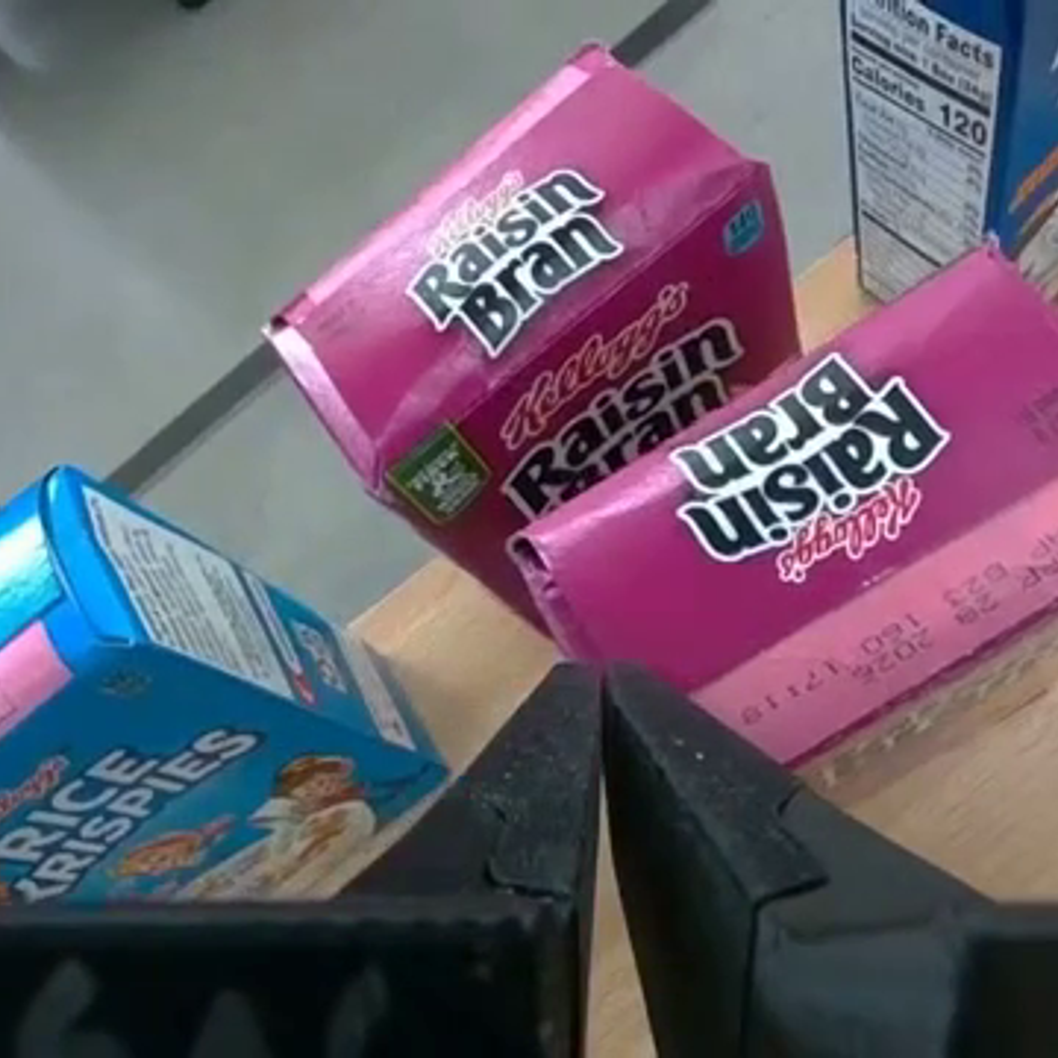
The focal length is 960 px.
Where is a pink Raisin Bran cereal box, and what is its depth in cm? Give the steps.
Position in the image: (553, 312)
Edge pixels: (377, 497), (722, 144)
Size in pixels = sqrt((722 - 377)**2 + (497 - 144)**2) = 494 px
True size ~ 6.9 cm
Distance from the camera = focal length * true size / size in pixels = 960 * 6.9 / 494 = 13.4 cm
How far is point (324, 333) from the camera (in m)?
0.141
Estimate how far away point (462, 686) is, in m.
0.251
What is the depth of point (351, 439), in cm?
13.7
